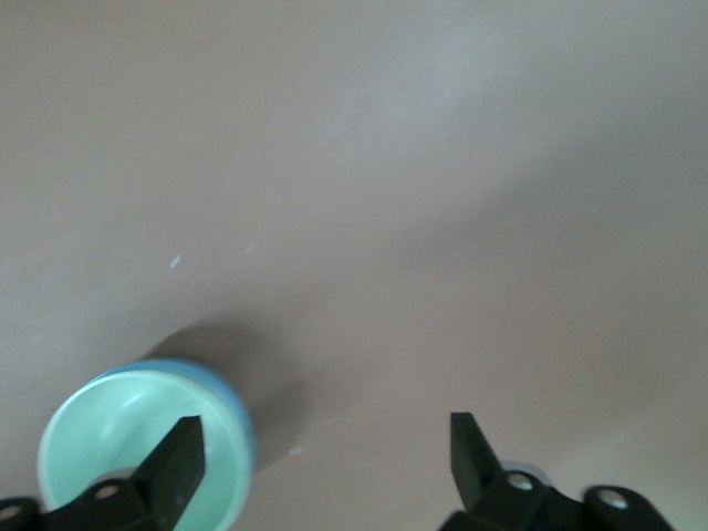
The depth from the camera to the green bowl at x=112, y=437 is 11.8 inches.
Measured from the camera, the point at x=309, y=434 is 13.7 inches away.
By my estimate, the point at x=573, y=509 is 4.0 inches from the camera.
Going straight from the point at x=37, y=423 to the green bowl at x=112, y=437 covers 3.0 inches.
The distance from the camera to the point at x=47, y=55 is 11.6 inches.
